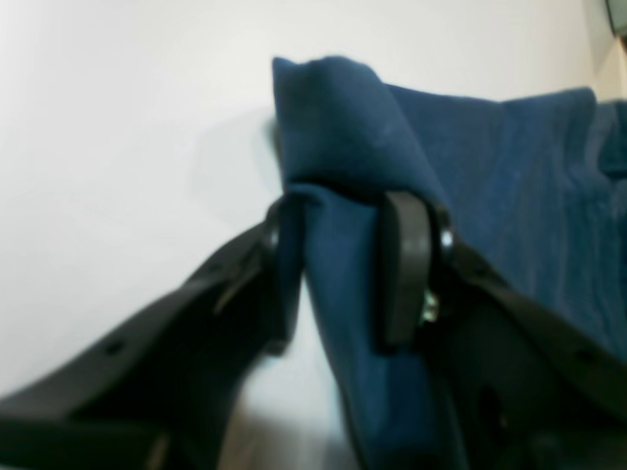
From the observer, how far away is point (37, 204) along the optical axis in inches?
3.67

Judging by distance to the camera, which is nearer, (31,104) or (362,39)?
(31,104)

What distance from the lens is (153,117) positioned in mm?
109

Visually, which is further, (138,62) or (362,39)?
(362,39)

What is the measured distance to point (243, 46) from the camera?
0.126 metres

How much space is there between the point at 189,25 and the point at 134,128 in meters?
0.040

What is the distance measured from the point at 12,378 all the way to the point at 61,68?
7.8 centimetres

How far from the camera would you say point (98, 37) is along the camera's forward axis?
4.12 inches

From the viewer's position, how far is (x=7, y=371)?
0.088 meters

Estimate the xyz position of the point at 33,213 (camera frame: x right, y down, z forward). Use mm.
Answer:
(-68, -5, 93)

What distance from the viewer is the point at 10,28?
95mm

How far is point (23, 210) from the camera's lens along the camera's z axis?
0.300ft

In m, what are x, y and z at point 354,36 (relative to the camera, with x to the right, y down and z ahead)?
(0.018, -0.087, 0.155)

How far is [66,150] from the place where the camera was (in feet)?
0.321

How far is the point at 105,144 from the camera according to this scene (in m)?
0.102

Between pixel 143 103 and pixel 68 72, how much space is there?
0.71 inches

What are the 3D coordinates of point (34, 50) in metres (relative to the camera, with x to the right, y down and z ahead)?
(-0.071, -0.047, 0.097)

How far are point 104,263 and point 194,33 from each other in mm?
76

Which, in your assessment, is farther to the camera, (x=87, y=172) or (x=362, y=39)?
(x=362, y=39)

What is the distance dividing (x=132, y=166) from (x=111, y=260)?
27mm
